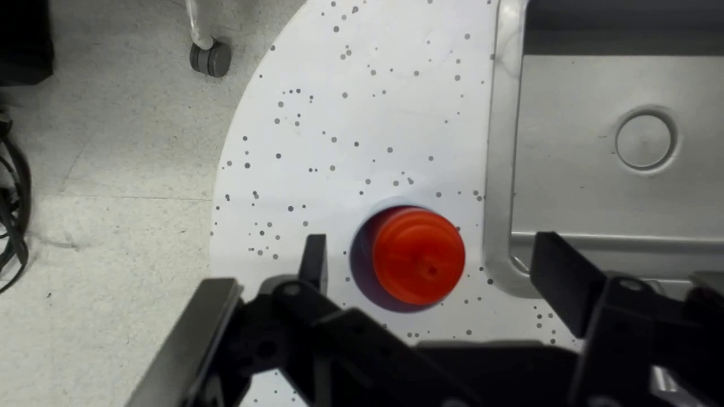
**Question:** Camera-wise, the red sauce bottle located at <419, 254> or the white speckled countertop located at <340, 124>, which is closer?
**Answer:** The red sauce bottle

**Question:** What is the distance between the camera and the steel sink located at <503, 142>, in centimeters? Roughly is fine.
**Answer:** ~22 centimeters

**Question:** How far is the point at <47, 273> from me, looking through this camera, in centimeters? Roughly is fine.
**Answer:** ~83 centimeters

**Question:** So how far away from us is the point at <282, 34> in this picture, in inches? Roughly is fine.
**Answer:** ~9 inches

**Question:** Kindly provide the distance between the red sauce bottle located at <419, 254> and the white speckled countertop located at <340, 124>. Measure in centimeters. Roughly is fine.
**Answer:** ~11 centimeters

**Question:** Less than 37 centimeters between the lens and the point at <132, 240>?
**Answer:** Nope

